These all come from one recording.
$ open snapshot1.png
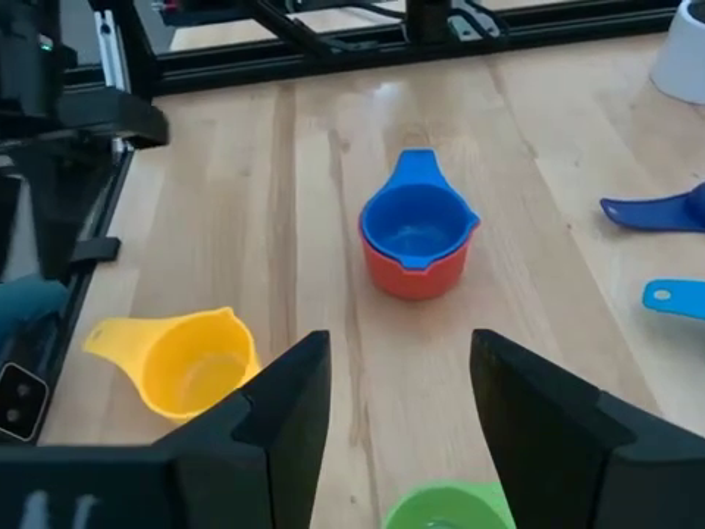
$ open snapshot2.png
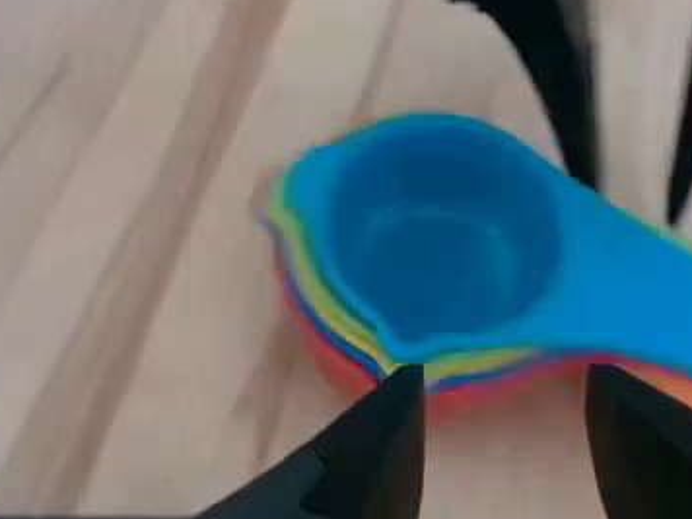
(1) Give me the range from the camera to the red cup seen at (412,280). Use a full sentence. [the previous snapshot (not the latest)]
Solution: The camera is separated from the red cup seen at (412,280) by 13.5 inches.
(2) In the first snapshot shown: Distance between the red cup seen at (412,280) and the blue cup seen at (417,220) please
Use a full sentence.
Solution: The distance of the red cup seen at (412,280) from the blue cup seen at (417,220) is about 2.6 inches.
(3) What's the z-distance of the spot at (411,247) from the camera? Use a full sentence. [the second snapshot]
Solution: The spot at (411,247) has a depth from the camera of 6.9 inches.
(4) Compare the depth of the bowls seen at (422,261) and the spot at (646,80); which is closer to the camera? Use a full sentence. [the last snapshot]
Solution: The nearer to the camera, of the bowls seen at (422,261) and the spot at (646,80), is the bowls seen at (422,261).
